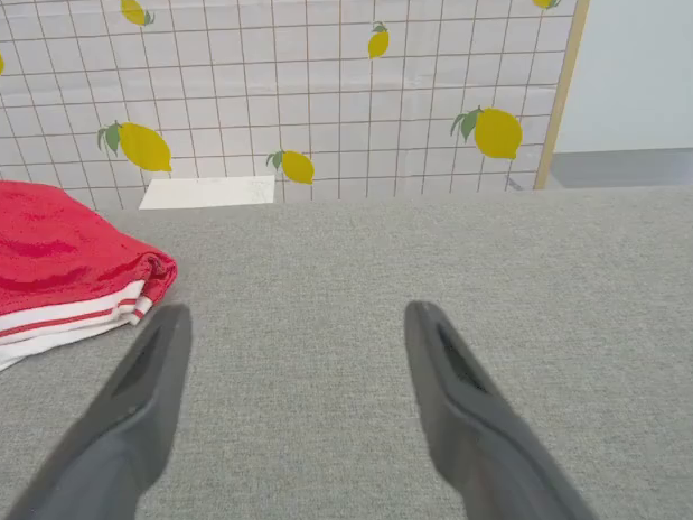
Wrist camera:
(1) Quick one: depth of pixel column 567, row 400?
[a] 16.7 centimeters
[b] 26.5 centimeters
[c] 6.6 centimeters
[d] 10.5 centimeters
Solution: [b]
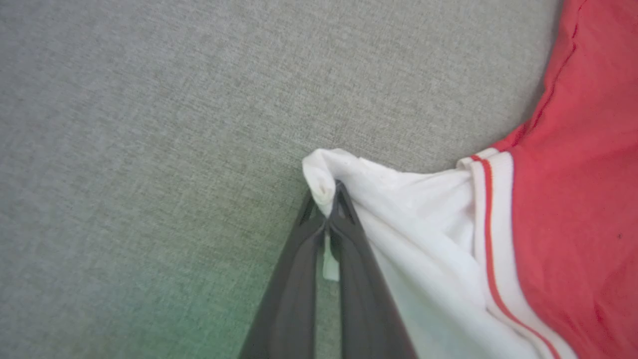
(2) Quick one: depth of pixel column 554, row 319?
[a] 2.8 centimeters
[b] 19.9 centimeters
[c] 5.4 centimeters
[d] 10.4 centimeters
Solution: [d]
